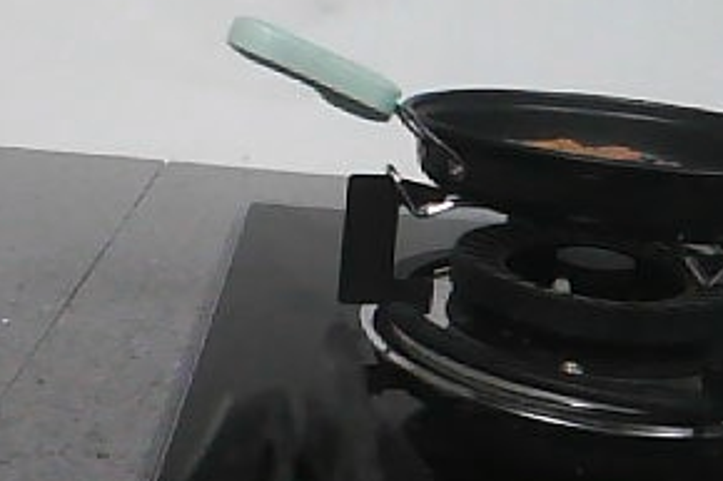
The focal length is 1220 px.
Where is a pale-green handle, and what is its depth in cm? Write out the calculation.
Location: (307, 63)
Opposite edges: (230, 27), (397, 110)
Size in the image = √((397 − 230)² + (110 − 27)²) = 186 px
Real size ≈ 6.3 cm
Distance = focal length × real size / size in the image = 1220 × 6.3 / 186 = 41.3 cm
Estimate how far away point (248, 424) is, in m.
0.115
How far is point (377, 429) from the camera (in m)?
0.113
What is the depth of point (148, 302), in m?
0.502
